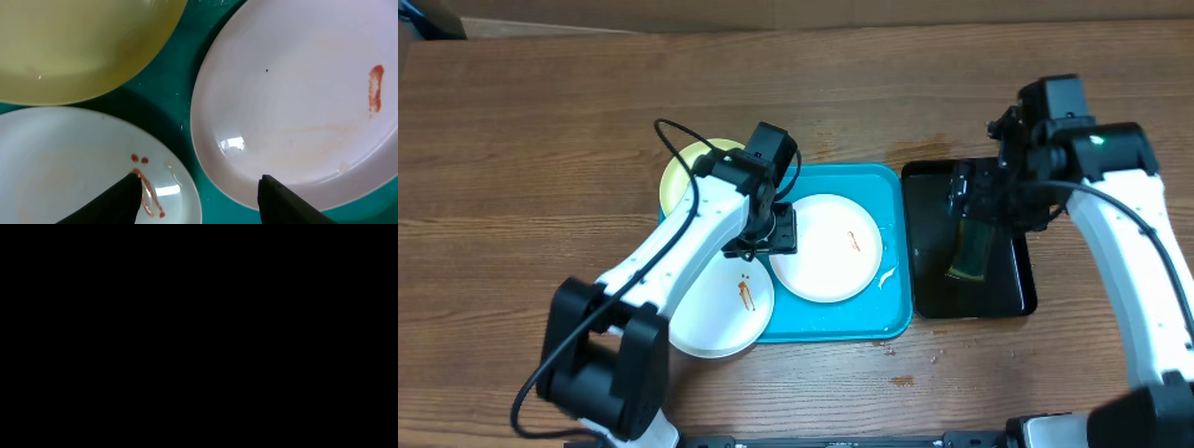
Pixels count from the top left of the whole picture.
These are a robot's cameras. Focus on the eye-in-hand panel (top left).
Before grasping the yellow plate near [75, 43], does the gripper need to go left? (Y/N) Y.
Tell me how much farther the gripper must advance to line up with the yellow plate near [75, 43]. 5.7 cm.
